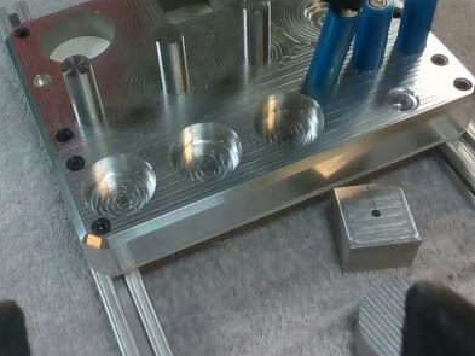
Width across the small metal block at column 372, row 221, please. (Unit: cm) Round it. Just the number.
4
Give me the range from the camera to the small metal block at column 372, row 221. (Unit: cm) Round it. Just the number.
41
